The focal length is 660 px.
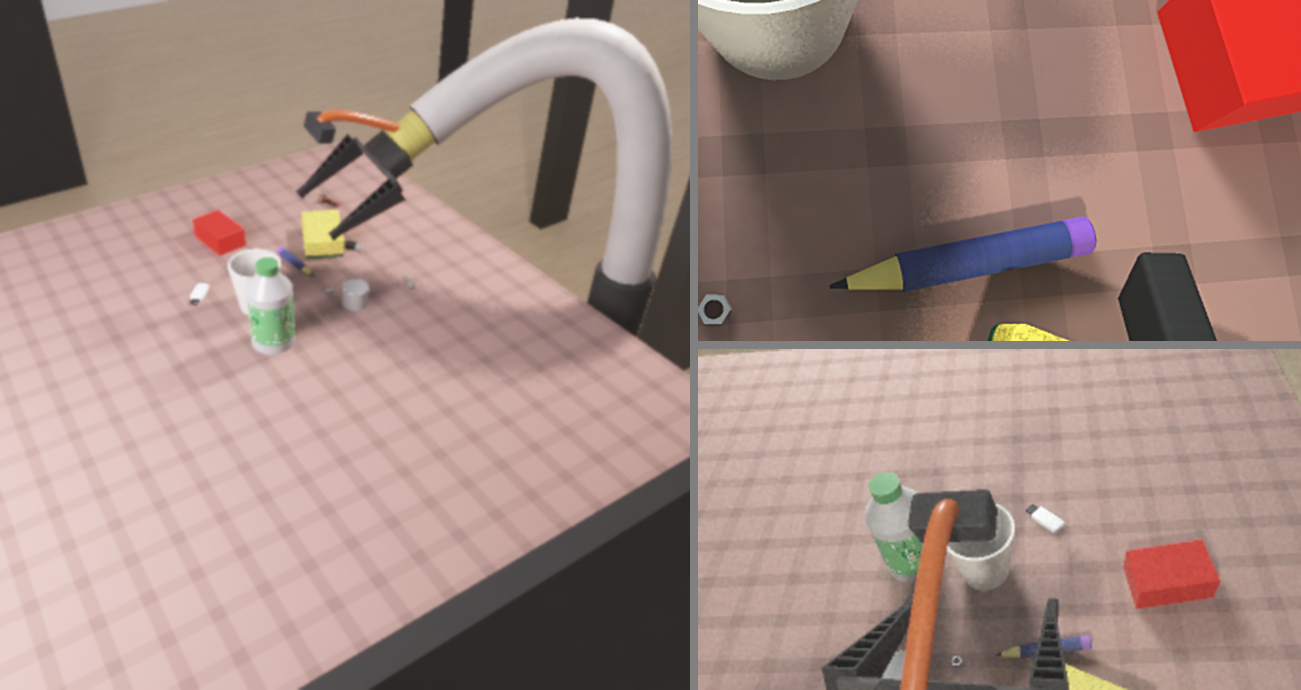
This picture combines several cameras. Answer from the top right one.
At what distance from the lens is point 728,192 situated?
0.222 meters

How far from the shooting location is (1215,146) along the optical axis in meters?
0.274

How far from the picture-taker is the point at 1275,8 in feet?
0.828

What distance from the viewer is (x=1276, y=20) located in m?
0.251

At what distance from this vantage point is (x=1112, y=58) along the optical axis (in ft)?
0.892

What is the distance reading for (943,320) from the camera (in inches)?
9.10

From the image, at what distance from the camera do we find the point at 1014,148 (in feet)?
0.830
